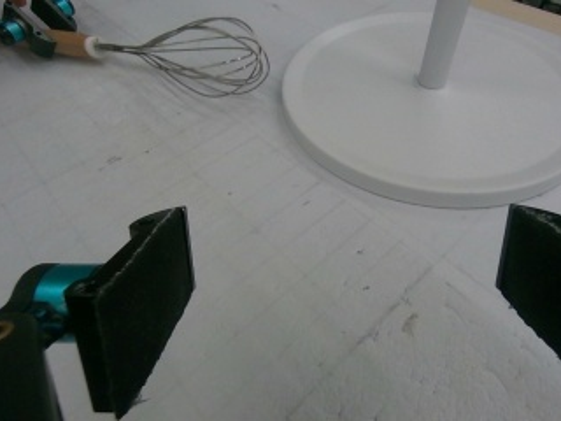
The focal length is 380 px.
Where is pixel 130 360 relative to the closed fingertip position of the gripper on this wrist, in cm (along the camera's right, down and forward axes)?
(-4.3, 2.1, -4.0)

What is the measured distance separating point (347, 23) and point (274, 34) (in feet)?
0.21

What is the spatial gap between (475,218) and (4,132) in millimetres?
307

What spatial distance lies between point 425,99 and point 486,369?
6.63 inches

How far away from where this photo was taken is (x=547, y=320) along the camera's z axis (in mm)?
81

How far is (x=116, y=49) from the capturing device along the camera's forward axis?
31.9cm

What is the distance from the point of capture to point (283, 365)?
0.16m

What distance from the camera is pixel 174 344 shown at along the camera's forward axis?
6.51 inches

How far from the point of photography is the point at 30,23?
312mm

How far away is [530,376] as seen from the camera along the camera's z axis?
0.471 ft

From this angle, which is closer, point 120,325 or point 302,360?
point 120,325

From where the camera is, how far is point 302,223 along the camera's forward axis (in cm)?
20.1

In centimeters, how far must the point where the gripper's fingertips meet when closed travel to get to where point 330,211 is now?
9.3

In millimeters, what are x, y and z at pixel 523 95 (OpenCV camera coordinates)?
(160, -75, 239)

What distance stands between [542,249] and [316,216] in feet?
0.42

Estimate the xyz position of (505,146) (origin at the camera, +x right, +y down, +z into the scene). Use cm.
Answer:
(12.9, -3.7, 20.9)

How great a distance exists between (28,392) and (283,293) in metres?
0.13

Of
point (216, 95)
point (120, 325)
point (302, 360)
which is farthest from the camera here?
point (216, 95)

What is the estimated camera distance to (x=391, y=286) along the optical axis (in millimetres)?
173

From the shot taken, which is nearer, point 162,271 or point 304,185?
point 162,271

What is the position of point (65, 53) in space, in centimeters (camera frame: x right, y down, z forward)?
(-17.6, -12.9, 32.3)

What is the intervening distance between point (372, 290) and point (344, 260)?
0.02 meters

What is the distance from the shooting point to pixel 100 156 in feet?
0.81

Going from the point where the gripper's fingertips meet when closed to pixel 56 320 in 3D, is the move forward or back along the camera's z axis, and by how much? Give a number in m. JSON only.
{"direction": "back", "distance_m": 0.043}

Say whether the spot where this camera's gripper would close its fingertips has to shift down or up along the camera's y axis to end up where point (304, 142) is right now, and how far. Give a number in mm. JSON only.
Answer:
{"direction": "up", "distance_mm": 48}

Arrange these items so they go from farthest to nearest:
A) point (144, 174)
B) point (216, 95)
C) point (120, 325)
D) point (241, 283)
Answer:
point (216, 95), point (144, 174), point (241, 283), point (120, 325)

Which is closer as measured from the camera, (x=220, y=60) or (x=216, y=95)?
(x=216, y=95)
